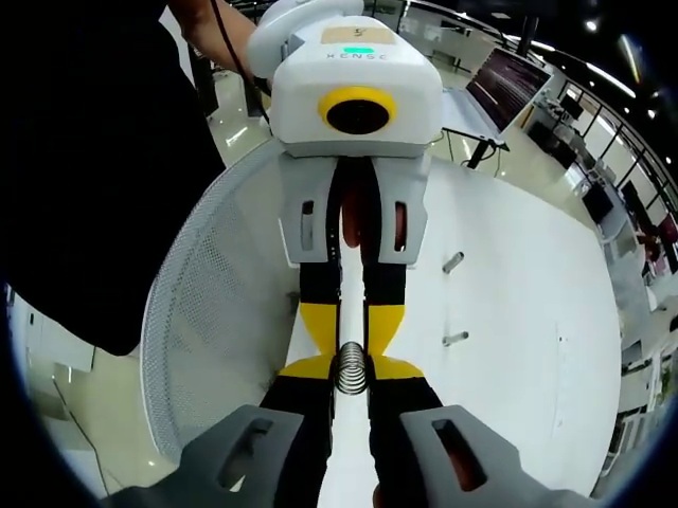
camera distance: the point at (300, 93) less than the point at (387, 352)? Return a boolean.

true

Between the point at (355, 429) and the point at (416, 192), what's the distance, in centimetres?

Roughly 30.2 cm in a straight line.

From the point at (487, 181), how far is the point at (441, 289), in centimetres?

Somewhere around 41.5 cm.

